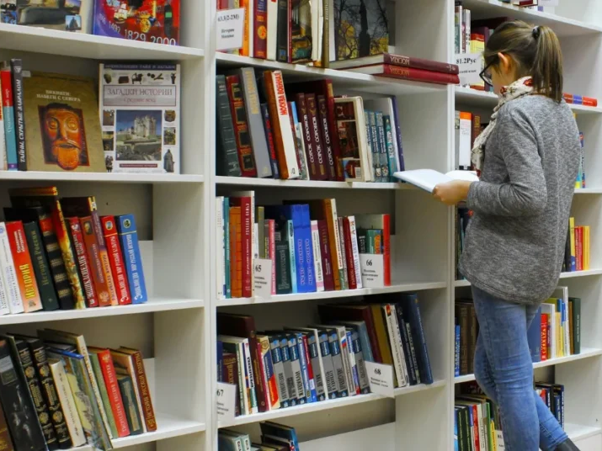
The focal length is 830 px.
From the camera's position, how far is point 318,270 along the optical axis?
7.95ft

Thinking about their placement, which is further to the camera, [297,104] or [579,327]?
[579,327]

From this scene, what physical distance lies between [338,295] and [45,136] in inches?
36.8

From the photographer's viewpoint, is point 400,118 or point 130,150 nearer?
point 130,150

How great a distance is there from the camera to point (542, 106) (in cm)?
215

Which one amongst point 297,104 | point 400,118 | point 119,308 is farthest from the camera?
point 400,118

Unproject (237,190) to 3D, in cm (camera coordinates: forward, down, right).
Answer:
(246, -10, -19)

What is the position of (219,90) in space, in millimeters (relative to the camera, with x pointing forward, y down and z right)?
(2203, -355, -214)

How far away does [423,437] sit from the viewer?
9.27 ft

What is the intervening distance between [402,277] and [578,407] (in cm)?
117

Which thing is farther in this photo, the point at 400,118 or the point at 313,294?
the point at 400,118

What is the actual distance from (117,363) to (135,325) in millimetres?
272

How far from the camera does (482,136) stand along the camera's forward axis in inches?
91.8

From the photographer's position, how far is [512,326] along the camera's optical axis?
2164 millimetres

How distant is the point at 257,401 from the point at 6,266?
79 cm

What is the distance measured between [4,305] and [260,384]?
0.74 metres

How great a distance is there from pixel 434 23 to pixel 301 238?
92cm

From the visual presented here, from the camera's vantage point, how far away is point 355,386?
8.29ft

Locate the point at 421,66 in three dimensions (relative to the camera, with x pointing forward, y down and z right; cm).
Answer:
(255, -49, 37)

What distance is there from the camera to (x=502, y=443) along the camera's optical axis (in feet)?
9.62

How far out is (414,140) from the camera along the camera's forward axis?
2804 millimetres

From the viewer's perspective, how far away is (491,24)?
3.05 m

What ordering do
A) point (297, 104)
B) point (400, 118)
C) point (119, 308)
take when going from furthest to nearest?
point (400, 118) > point (297, 104) > point (119, 308)
